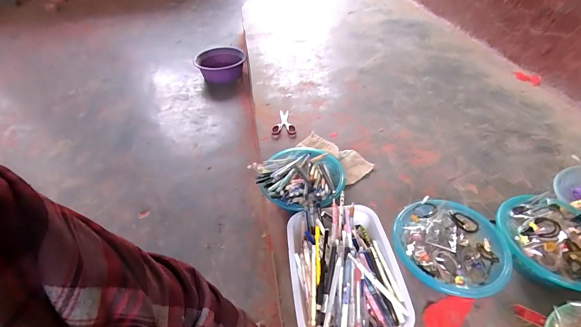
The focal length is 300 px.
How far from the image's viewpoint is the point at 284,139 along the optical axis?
1014 millimetres

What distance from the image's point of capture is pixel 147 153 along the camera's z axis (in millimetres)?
1357

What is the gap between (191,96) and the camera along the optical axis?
161.8cm

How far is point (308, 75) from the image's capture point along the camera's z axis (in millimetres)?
1299

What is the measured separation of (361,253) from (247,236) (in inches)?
18.85

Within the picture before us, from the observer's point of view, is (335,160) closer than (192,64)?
Yes

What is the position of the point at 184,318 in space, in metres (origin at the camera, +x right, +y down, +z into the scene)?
(-0.110, 0.160, 0.308)

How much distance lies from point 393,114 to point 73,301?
1075 millimetres

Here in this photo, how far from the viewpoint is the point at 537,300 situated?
0.62 metres

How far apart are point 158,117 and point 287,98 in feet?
2.44

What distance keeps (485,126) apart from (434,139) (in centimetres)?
19.2

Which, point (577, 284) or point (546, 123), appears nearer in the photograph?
point (577, 284)

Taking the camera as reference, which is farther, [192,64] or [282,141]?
[192,64]

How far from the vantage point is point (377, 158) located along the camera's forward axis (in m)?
0.92

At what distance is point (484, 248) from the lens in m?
0.61

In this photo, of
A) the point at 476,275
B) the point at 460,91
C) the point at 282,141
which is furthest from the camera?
the point at 460,91

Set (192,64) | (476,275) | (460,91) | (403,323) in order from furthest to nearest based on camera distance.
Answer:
(192,64)
(460,91)
(476,275)
(403,323)

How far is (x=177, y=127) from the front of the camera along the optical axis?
1.46 m

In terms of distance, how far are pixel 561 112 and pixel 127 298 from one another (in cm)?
146.1

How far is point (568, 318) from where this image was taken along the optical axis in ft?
1.74

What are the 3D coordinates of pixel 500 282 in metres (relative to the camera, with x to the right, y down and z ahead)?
(0.397, 0.226, 0.561)

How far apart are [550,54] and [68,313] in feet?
5.50

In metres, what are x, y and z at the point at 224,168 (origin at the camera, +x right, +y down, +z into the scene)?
(-0.263, 0.021, 1.191)
